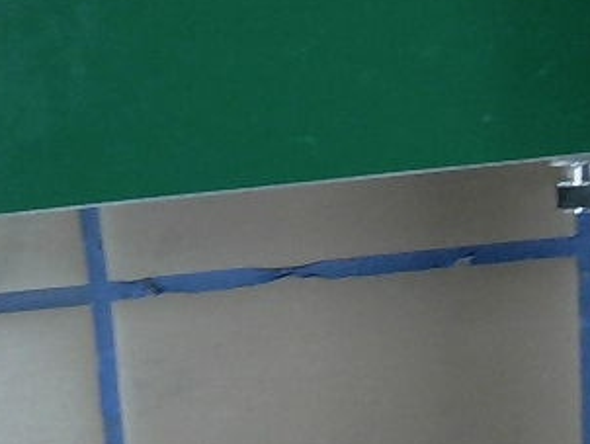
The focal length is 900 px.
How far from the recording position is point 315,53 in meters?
0.353

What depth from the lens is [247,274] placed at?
0.436 meters

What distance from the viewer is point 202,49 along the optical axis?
350 millimetres

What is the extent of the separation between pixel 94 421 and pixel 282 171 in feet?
0.563

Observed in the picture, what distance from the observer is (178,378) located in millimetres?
440

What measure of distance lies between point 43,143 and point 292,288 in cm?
14.7

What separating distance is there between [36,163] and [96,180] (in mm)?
24

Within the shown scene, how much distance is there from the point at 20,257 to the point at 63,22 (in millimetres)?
132

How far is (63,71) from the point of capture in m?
0.346

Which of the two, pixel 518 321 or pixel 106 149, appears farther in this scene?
pixel 518 321

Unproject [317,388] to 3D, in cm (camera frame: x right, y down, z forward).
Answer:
(1.1, 8.2, 44.6)

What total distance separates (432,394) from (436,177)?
0.353ft

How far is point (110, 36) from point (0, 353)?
176 mm

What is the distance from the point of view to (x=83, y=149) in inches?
13.76

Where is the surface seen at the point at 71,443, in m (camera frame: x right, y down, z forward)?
(-0.111, 0.110, 0.440)

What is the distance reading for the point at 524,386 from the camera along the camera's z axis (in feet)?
1.489

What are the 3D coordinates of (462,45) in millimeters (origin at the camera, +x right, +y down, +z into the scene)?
(64, -68, 357)

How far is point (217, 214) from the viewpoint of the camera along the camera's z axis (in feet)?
1.417

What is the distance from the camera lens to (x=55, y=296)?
430mm

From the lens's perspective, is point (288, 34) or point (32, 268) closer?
point (288, 34)
